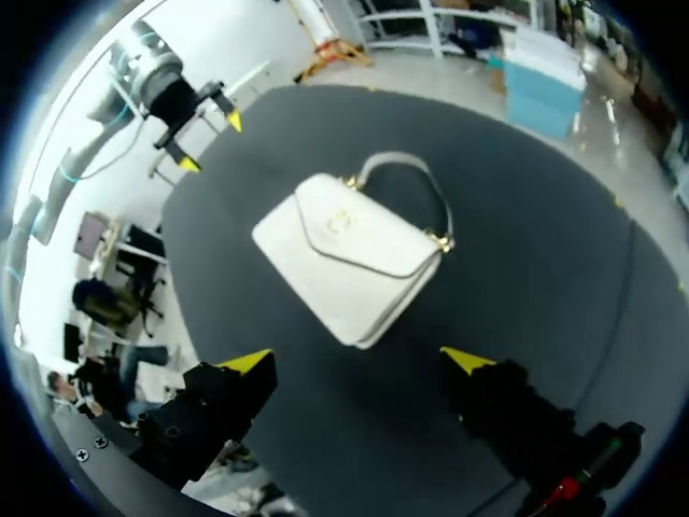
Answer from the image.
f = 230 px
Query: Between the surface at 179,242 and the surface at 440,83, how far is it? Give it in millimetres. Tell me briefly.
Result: Just about 2268 millimetres.
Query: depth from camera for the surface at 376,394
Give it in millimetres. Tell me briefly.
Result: Estimated at 224 millimetres.
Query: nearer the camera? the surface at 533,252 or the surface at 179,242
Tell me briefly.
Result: the surface at 533,252
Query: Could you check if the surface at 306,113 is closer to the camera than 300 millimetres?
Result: Nope.
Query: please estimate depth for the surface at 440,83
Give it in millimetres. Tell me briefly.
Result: Roughly 1467 millimetres from the viewpoint.
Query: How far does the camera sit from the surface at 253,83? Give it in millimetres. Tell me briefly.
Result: About 1691 millimetres from the camera.
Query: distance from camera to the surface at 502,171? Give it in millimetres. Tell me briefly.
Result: 262 millimetres, roughly.
